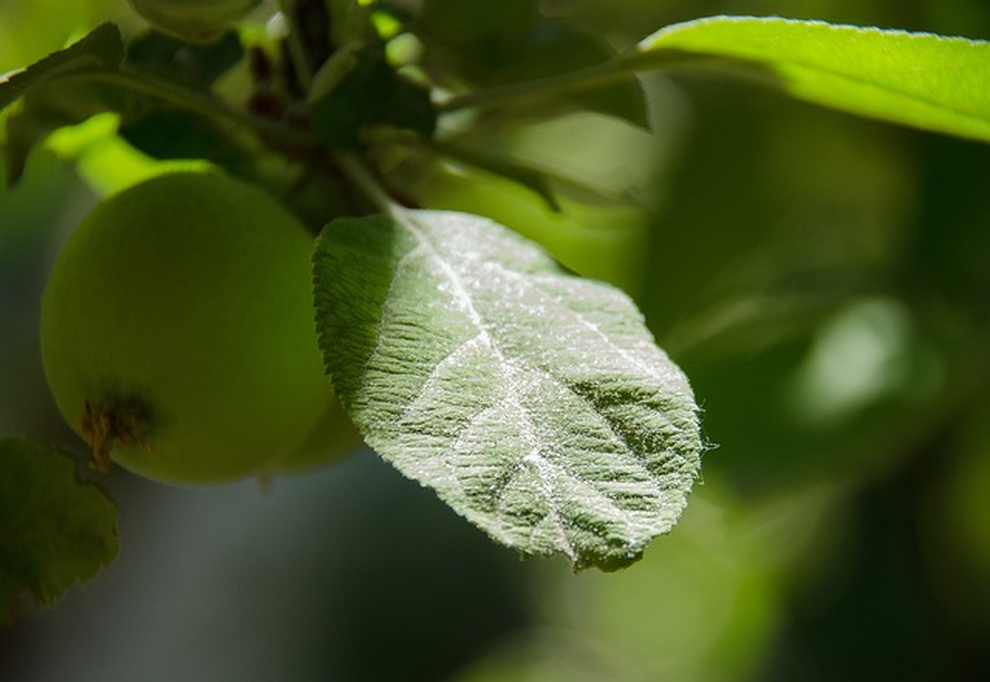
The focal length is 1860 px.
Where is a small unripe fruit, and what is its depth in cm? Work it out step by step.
Location: (184, 330)
Opposite edges: (169, 175), (200, 481)
Apparent span = √((200 - 169)² + (481 - 175)²) = 308 px
True span ≈ 4.0 cm
Distance = focal length × true span / apparent span = 1860 × 4.0 / 308 = 24.2 cm
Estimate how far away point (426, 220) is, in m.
0.259
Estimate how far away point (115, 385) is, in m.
0.240
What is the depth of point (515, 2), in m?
0.305
